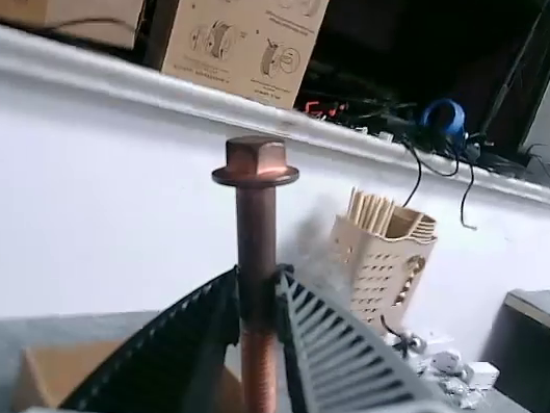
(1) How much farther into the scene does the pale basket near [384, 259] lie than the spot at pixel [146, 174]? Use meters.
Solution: about 0.131 meters
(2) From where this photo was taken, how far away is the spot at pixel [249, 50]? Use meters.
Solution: about 0.579 meters
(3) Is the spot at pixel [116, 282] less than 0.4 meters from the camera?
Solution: nope
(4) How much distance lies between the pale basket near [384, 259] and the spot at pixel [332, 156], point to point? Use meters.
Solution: about 0.167 meters
